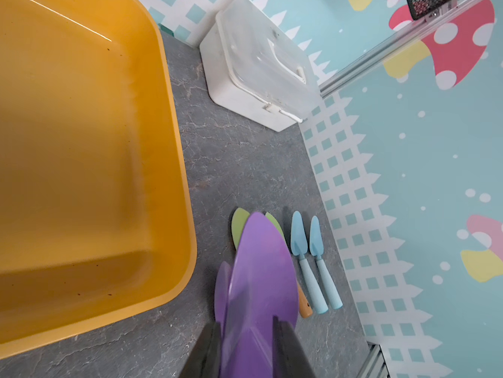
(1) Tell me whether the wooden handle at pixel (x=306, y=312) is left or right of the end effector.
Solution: Right
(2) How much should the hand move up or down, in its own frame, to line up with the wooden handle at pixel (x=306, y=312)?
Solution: 290 mm down
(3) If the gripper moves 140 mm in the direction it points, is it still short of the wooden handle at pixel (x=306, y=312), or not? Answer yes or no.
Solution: Yes
